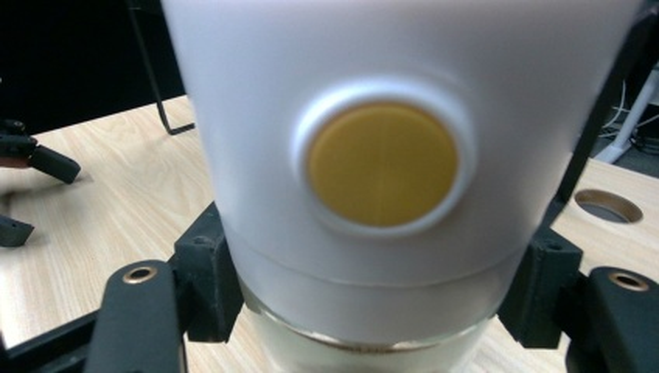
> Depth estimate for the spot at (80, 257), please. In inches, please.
Approx. 9.0 inches.
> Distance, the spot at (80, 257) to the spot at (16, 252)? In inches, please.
Approx. 1.9 inches.
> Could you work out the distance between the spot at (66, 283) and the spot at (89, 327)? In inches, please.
Approx. 7.5 inches.
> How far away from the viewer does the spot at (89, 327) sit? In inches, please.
Approx. 2.5 inches.
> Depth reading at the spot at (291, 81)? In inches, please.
Approx. 1.7 inches.
